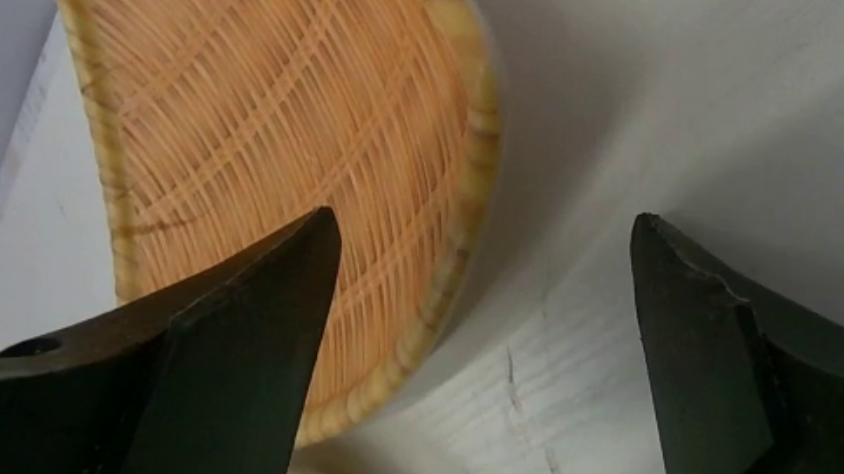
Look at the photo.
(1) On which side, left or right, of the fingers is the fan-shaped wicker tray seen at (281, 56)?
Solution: left
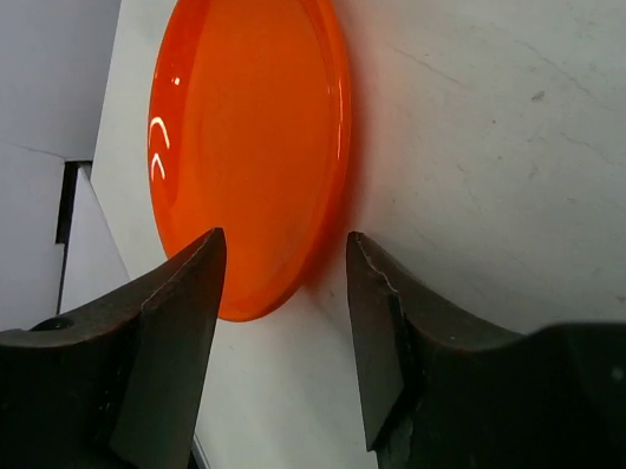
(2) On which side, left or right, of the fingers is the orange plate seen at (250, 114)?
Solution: left
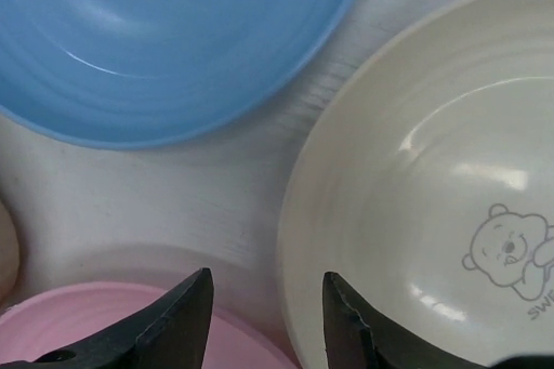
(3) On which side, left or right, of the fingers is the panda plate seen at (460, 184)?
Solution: right
